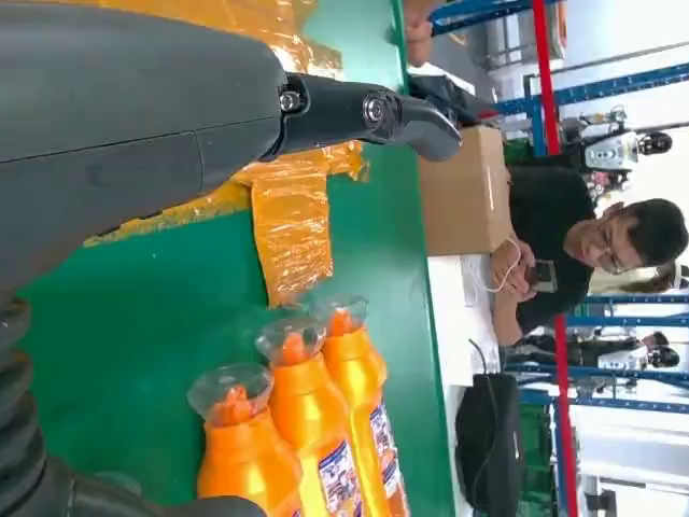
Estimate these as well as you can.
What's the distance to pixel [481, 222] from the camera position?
Approximately 78.3 centimetres.
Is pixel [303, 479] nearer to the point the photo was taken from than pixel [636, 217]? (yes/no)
Yes.
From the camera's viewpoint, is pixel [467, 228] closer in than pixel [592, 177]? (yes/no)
Yes.
